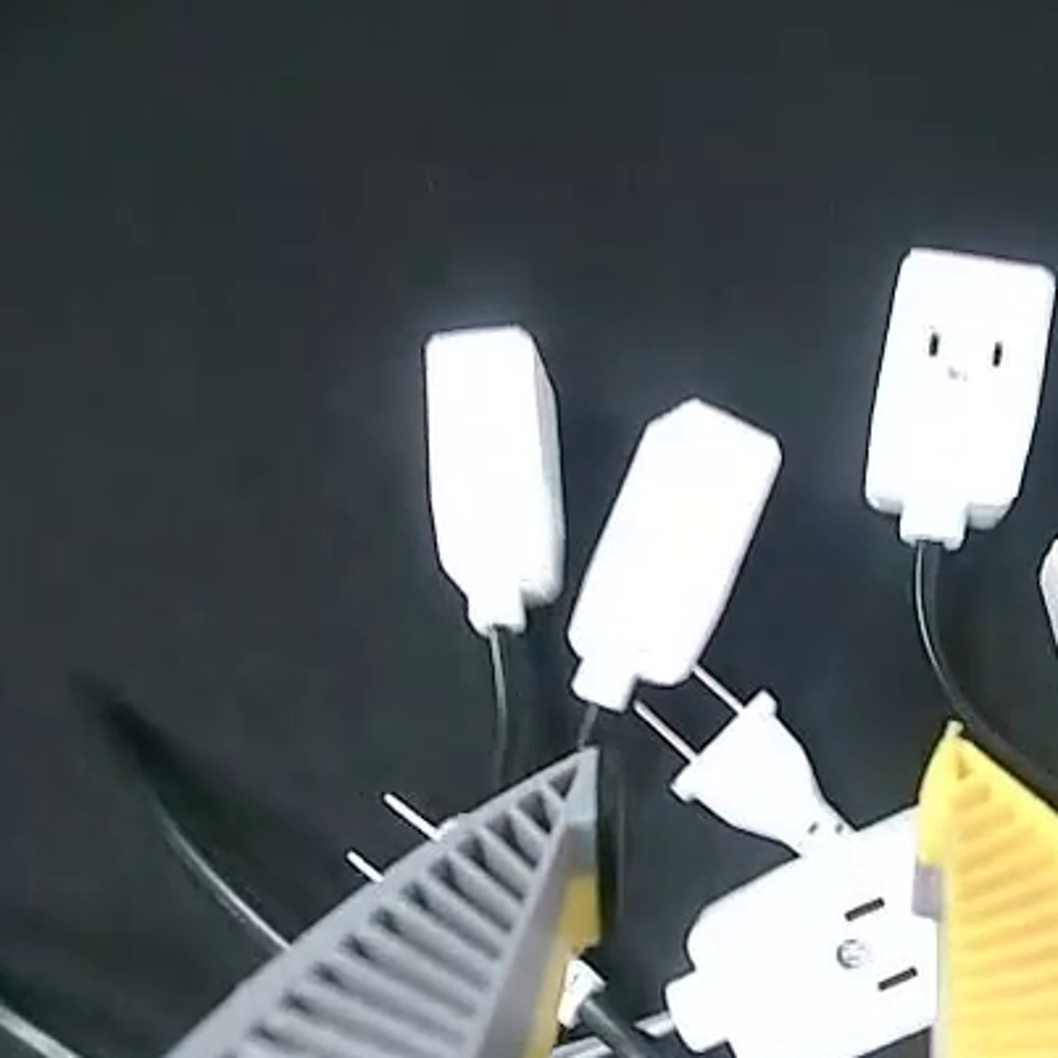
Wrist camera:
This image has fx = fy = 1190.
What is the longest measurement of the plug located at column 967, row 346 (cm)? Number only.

5.3

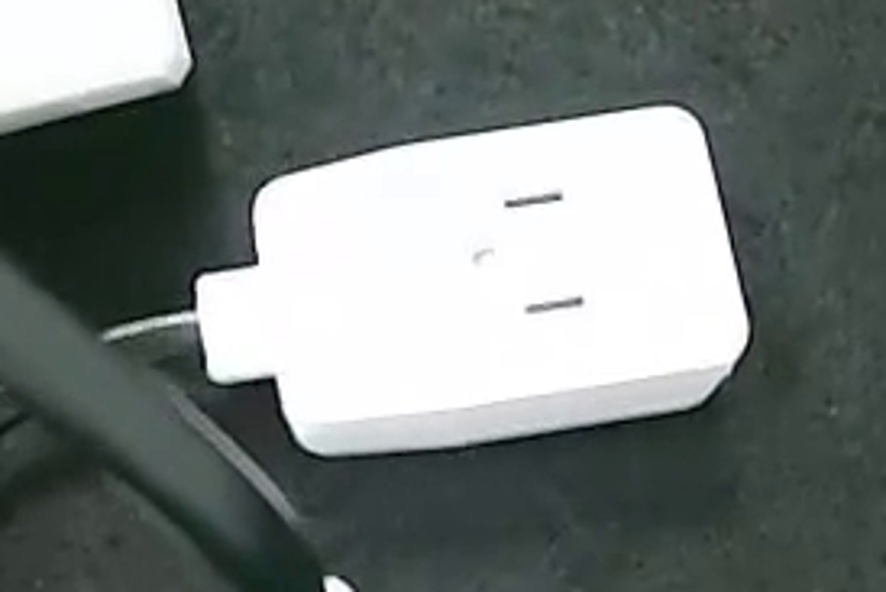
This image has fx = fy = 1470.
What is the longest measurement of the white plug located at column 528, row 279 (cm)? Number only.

5.6

